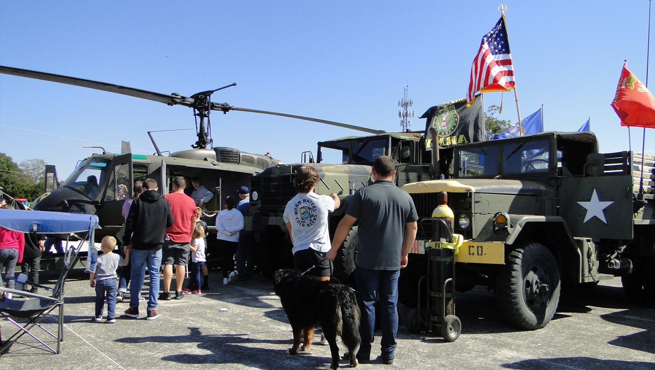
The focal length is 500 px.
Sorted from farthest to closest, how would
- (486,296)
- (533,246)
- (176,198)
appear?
1. (486,296)
2. (176,198)
3. (533,246)

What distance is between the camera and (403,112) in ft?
204

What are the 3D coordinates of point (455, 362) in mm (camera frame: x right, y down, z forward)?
(1149, 1591, 4453)

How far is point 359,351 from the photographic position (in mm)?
4297

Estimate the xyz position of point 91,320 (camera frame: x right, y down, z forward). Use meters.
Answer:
(-2.78, 1.59, 5.82)

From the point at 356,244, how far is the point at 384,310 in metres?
3.03

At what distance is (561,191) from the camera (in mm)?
6836

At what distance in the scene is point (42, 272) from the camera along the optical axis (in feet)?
34.9

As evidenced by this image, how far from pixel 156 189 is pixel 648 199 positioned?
6.67m

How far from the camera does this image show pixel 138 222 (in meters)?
5.77

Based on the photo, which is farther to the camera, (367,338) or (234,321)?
(234,321)

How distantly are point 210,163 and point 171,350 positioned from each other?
7.57 metres

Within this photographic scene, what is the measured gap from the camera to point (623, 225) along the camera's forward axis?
252 inches

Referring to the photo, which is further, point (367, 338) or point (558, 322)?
point (558, 322)

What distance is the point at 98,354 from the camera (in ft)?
14.7

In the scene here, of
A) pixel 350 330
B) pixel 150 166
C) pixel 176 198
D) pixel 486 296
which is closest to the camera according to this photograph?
pixel 350 330

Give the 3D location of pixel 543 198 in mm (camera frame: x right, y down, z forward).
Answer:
(2899, 178, 6664)

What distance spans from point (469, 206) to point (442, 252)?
847mm

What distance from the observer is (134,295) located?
5812 millimetres

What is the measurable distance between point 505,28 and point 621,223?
488 cm

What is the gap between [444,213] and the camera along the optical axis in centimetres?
553

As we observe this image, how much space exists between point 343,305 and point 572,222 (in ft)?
13.8

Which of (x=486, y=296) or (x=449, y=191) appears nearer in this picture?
(x=449, y=191)
